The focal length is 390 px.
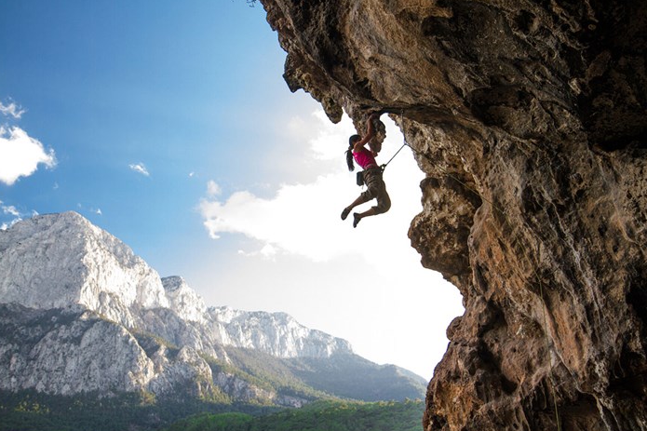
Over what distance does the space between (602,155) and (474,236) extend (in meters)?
3.52

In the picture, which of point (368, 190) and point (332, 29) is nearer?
point (332, 29)

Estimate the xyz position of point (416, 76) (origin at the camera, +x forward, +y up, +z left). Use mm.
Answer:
(6051, 2175, -1464)

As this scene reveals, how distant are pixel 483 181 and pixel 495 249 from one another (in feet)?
4.67

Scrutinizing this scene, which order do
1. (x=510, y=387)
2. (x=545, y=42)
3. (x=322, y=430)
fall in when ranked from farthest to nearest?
1. (x=322, y=430)
2. (x=510, y=387)
3. (x=545, y=42)

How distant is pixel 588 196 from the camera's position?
5176 millimetres

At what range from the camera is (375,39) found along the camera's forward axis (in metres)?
5.90

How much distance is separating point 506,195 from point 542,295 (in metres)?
1.78

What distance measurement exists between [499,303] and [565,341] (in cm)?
222

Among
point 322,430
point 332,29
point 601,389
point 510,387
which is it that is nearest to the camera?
point 601,389

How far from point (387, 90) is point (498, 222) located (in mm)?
3114

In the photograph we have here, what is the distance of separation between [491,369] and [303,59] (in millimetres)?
8321

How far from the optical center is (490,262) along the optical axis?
798 cm

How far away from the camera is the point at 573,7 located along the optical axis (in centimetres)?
368

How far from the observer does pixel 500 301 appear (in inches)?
325

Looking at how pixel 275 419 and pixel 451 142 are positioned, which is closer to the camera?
pixel 451 142

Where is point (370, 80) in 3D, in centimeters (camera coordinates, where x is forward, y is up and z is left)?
(714, 249, -86)

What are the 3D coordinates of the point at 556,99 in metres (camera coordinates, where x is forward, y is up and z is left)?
(4.78, 1.45, -2.90)

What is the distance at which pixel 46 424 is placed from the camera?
261 feet

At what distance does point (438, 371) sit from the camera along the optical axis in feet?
31.0

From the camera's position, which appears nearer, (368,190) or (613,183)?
(613,183)

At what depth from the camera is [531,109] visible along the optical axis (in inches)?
209

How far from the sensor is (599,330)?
17.4 ft
